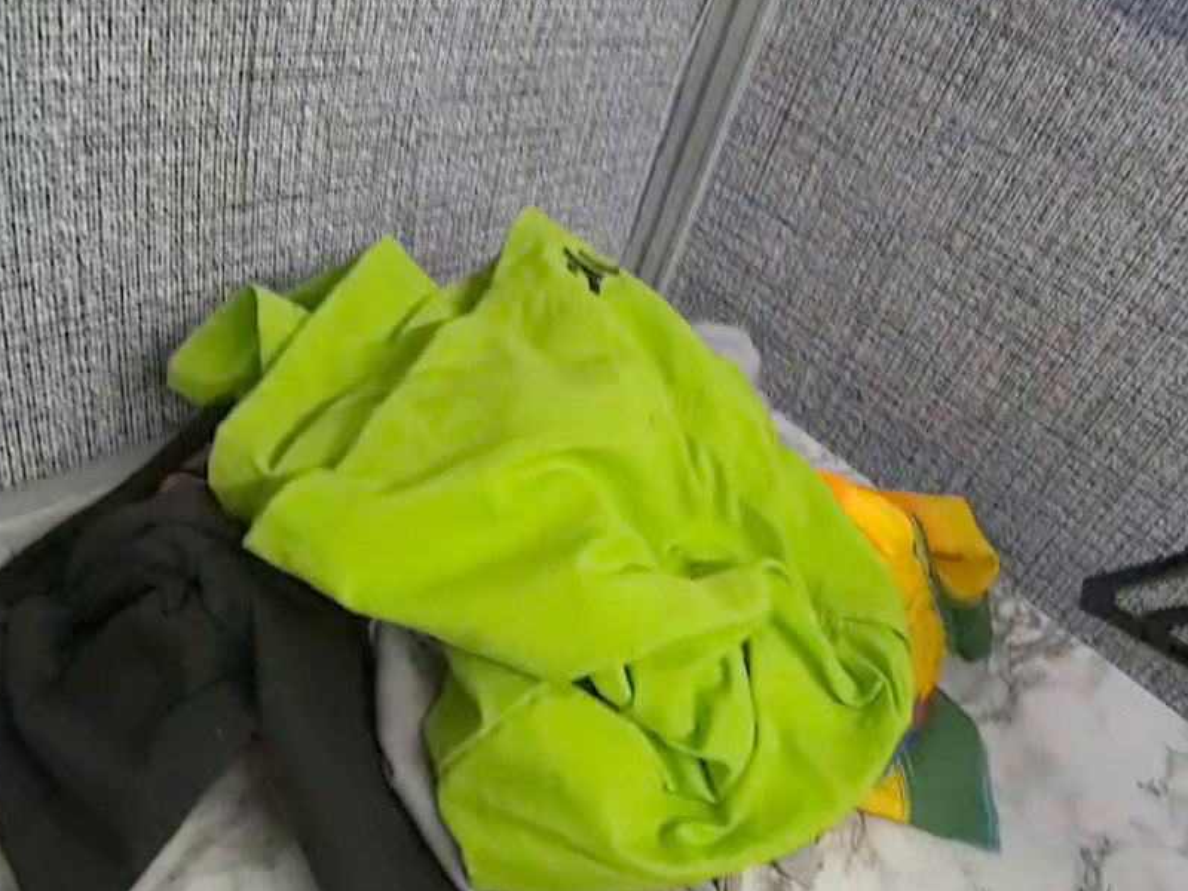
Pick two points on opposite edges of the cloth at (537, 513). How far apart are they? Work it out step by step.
True span ≈ 35.2 cm
Edges: (365, 253), (767, 860)
Span in pixels = √((767 - 365)² + (860 - 253)²) = 728 px
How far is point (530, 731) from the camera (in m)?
0.393
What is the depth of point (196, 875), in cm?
39.1
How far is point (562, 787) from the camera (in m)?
0.387
